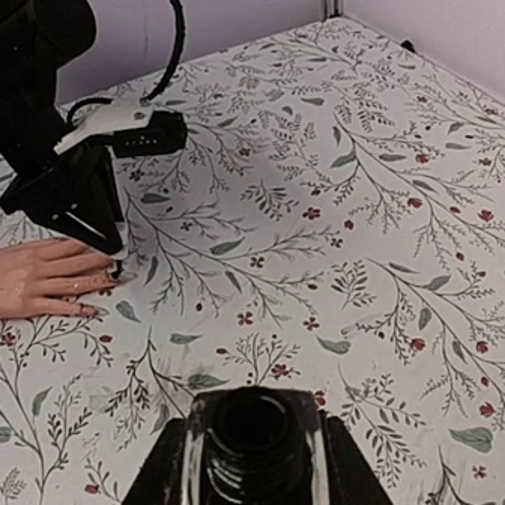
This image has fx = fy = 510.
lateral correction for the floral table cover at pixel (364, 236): right
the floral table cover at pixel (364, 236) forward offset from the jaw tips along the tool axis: 33.9 centimetres
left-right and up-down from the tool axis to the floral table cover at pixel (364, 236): right 10.9 centimetres and down 16.3 centimetres
